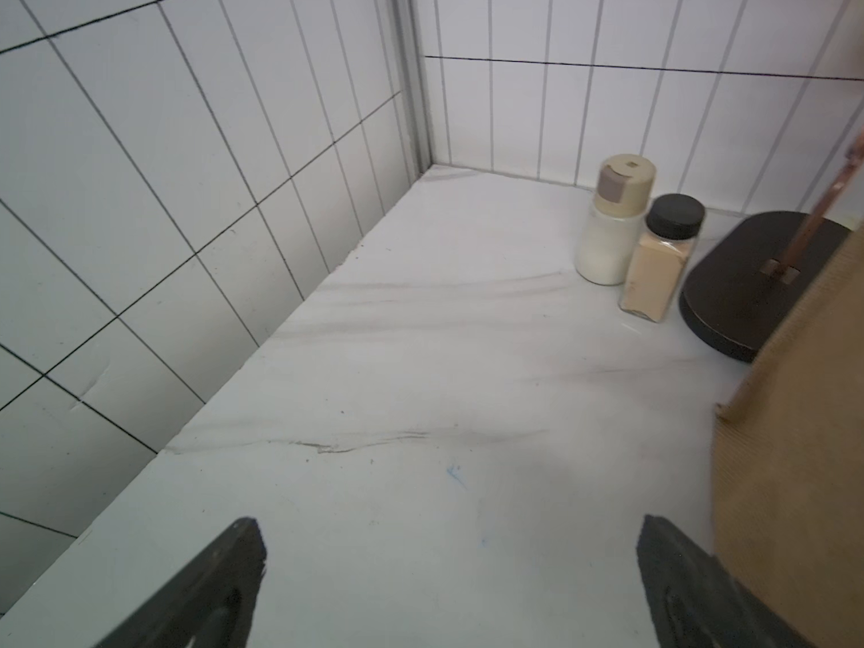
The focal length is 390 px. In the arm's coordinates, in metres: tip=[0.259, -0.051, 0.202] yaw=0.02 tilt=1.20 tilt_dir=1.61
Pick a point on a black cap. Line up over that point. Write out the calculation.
Black cap: pixel (675, 217)
Spot straight below the gripper: (462, 623)
Error right in the image ≈ 0.182 m
Error up in the image ≈ 0.232 m
Image right, in the arm's axes = (cos(yaw), sin(yaw)) = (cos(0.02), sin(0.02)) = (1.000, 0.020)
Image up, in the arm's axes = (-sin(yaw), cos(yaw)) = (-0.020, 1.000)
Move = error right · image right + error up · image up = 0.182 · (1.000, 0.020) + 0.232 · (-0.020, 1.000) = (0.177, 0.236) m
Target = tip + move = (0.259, -0.051) + (0.177, 0.236) = (0.436, 0.185) m
Length of the move = √(0.177² + 0.236²) = 0.295 m
Lined up before the move (within 0.02 m)? 0.295 ≥ 0.02, so no
